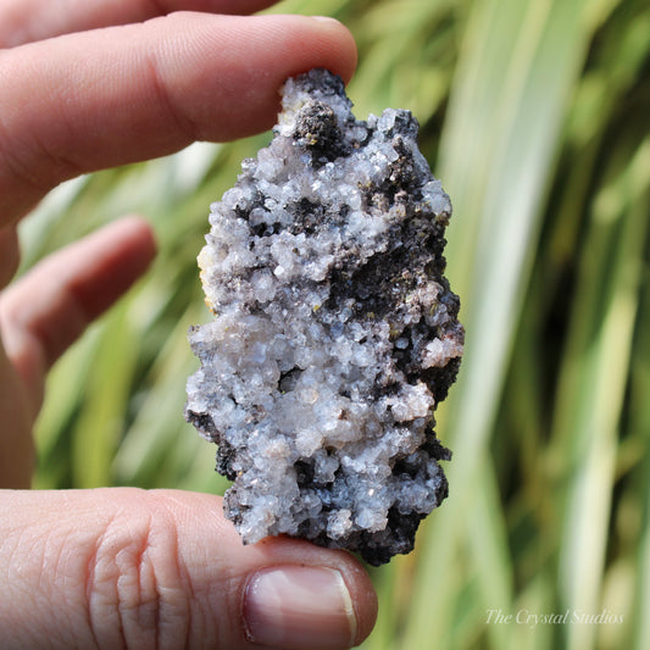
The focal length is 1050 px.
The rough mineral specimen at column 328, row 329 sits fourteen centimetres from the camera.
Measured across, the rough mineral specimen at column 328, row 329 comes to three centimetres.
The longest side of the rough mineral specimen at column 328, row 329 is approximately six centimetres.
